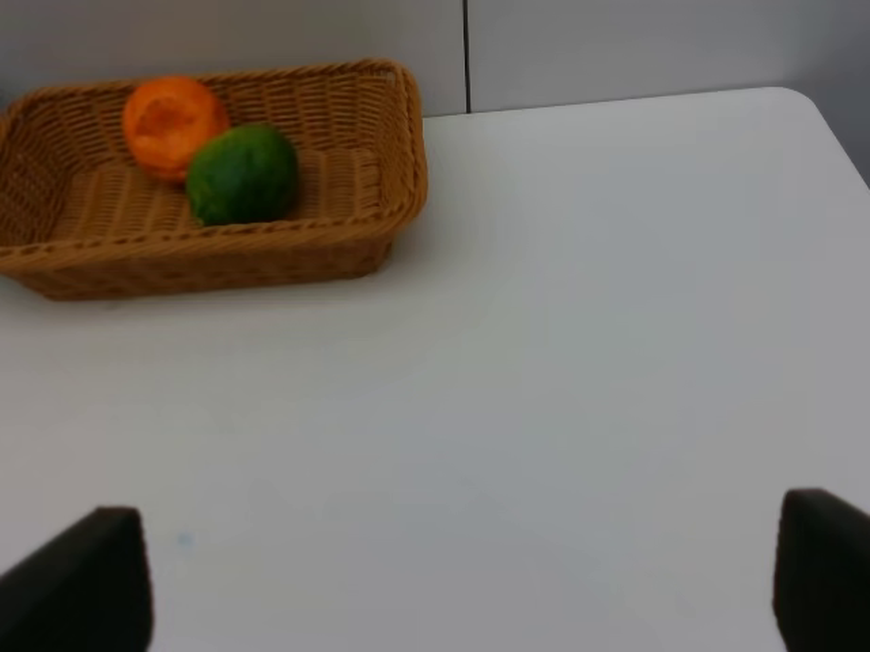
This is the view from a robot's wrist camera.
From the hand's current position, the green fruit at (242, 177) is to the left.
The green fruit at (242, 177) lies ahead of the gripper tips, along the gripper axis, by 42.6 centimetres.
